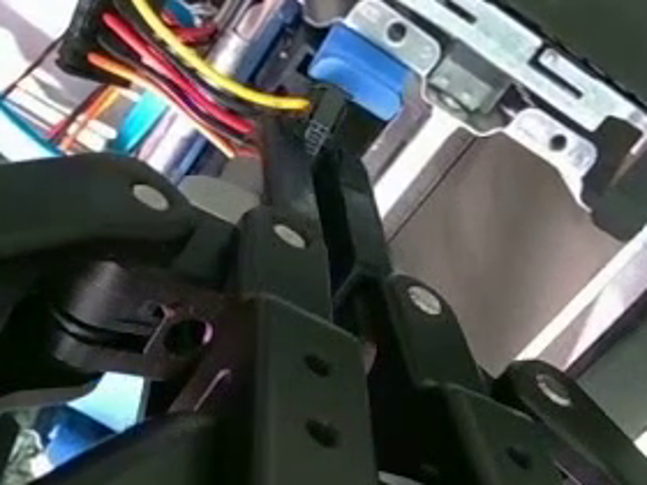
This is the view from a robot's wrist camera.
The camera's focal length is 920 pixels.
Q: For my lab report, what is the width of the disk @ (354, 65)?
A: 10 millimetres.
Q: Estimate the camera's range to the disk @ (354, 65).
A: 156 millimetres.
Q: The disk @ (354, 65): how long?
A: 17 millimetres.
